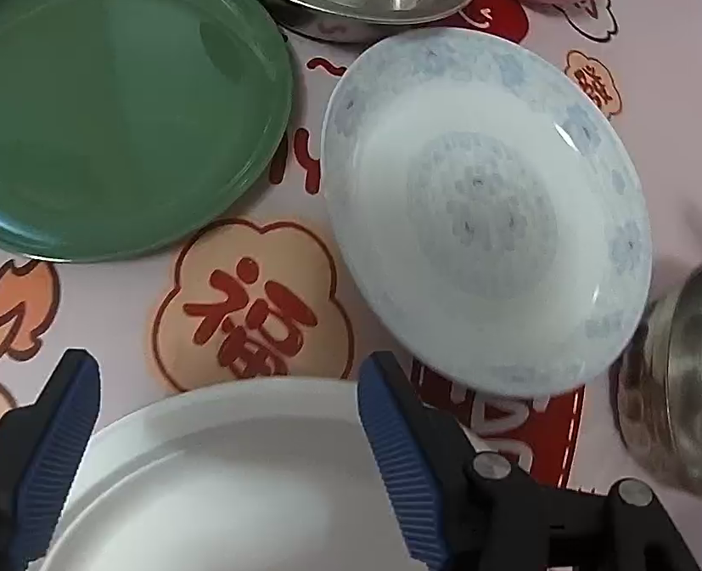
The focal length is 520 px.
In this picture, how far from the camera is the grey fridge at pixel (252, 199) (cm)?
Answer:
I don't see a grey fridge.
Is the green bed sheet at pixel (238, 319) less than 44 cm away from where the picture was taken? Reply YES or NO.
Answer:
No green bed sheet in view, so I can't say.
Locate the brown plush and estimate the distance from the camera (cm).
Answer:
This photo doesn't show any brown plush.
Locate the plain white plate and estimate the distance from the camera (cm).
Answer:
(250, 570), 18.2 cm
